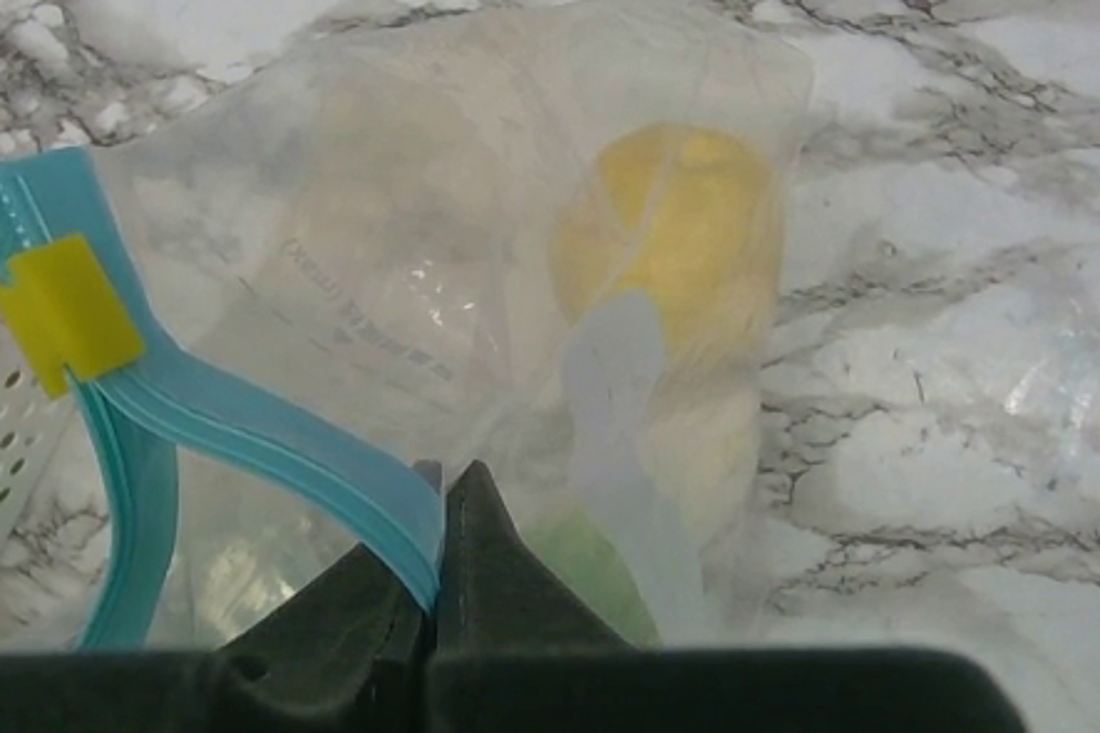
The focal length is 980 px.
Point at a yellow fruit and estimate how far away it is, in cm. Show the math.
Pixel: (674, 222)
Endpoints: (577, 197), (779, 281)
Span in the image = sqrt((779 - 577)^2 + (281 - 197)^2) = 219 px
True span: about 8.4 cm
Distance = focal length * true span / span in the image = 980 * 8.4 / 219 = 37.6 cm
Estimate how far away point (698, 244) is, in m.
0.366
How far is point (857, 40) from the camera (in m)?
0.367
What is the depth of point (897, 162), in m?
0.362
